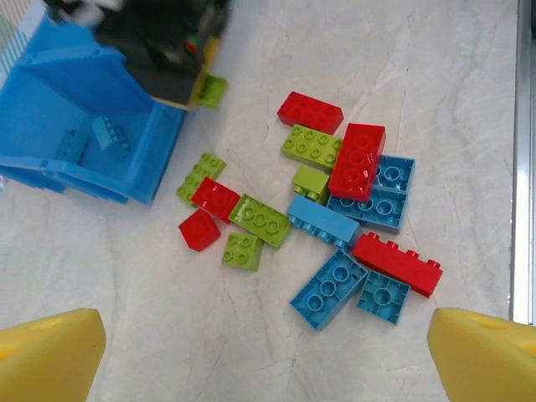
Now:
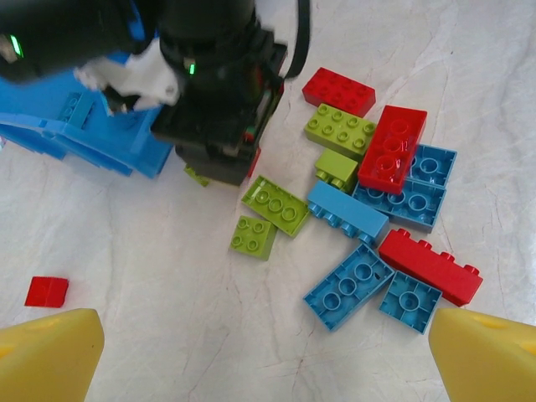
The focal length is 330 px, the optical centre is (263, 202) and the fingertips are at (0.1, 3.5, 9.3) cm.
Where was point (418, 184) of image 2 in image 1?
[383, 191]
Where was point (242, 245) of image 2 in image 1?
[232, 259]
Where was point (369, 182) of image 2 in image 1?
[339, 192]
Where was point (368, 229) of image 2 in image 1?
[341, 235]
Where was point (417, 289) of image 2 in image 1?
[390, 285]
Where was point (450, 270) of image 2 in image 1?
[416, 265]
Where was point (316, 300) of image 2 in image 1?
[303, 303]
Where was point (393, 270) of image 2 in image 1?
[366, 270]
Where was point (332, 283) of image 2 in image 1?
[316, 286]
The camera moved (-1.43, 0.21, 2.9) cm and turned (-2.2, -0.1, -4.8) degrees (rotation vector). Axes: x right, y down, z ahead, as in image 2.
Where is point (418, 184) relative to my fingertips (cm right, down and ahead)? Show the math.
Match in image 1: (383, 191)
Lens distortion: small
With the camera's turn undone = (383, 191) rotated by (2.2, 0.1, 4.8) degrees = (385, 188)
Disparity in x = 385 - 418 = -33 px
Pixels from centre = 385 - 263 = 122 px
Depth = (focal length * move right - pixels from centre * move ahead) / disparity = (330 * (-1.43) - 122 * 2.9) / (-33) = (-471.9 - 353.8) / (-33) = -825.7 / (-33) = 25.0 cm
Right of the camera = (x - centre x) * depth / focal length = (418 - 263) * 25.0 / 330 = 11.7 cm
Down from the camera = (y - centre y) * depth / focal length = (184 - 202) * 25.0 / 330 = -1.4 cm
Offset = (right, down, depth) - fingertips = (11.7, -1.4, 25.0) - (0.1, 3.5, 9.3) = (11.6, -4.9, 15.7) cm
Between the fingers? no
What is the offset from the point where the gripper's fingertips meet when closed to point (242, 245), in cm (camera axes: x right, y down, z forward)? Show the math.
Match in image 1: (232, 259)
Lens distortion: small
With the camera's turn undone = (232, 259) rotated by (2.2, 0.1, 4.8) degrees = (229, 243)
Disparity in x = 229 - 242 = -13 px
Pixels from centre = 229 - 263 = -34 px
Depth = (focal length * move right - pixels from centre * move ahead) / disparity = (330 * (-1.43) - (-34) * 2.9) / (-13) = (-471.9 - (-98.6)) / (-13) = -373.3 / (-13) = 28.7 cm
Right of the camera = (x - centre x) * depth / focal length = (242 - 263) * 28.7 / 330 = -1.8 cm
Down from the camera = (y - centre y) * depth / focal length = (245 - 202) * 28.7 / 330 = 3.7 cm
Offset = (right, down, depth) - fingertips = (-1.8, 3.7, 28.7) - (0.1, 3.5, 9.3) = (-1.9, 0.2, 19.4) cm
Between the fingers? no
